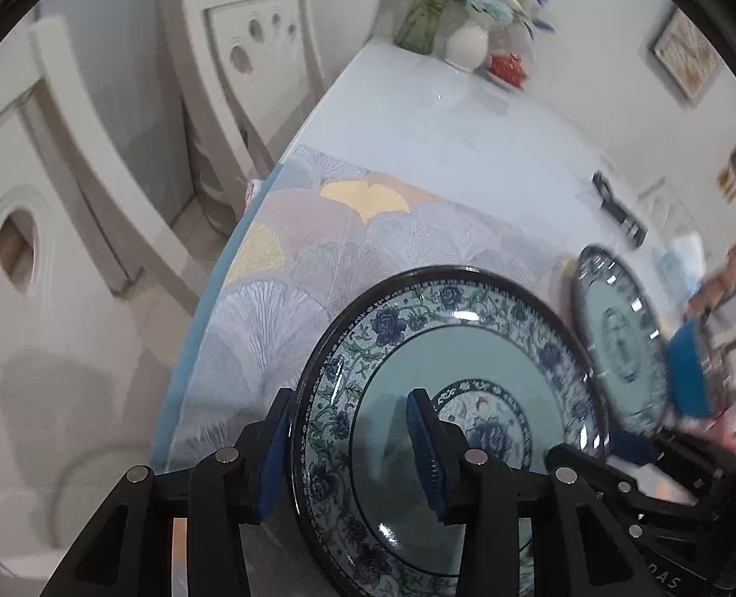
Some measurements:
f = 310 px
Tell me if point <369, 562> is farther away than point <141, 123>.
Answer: no
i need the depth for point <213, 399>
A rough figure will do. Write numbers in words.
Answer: eleven centimetres
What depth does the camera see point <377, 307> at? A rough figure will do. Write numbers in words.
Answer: thirteen centimetres
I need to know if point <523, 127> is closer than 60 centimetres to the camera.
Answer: yes
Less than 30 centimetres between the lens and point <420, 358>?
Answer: yes
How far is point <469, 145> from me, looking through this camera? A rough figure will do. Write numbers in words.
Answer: thirty-one centimetres
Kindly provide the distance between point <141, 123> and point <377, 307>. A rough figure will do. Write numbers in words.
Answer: ninety-three centimetres
